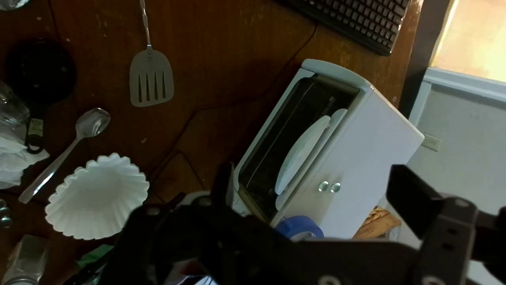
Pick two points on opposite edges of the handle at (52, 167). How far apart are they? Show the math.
Actual size ≈ 14.3 cm
Opposite edges: (21, 201), (80, 138)
Size in the image = sqrt((80 - 21)^2 + (201 - 138)^2) = 86 px
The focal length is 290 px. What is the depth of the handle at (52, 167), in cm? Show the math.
Depth = focal length * actual size / size in the image = 290 * 14.3 / 86 = 48.2 cm
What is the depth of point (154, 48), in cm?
47.9
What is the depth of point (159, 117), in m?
0.529
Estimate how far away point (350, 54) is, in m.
0.662
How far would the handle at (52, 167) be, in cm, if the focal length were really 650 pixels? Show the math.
Depth = focal length * actual size / size in the image = 650 * 14.3 / 86 = 108.1 cm
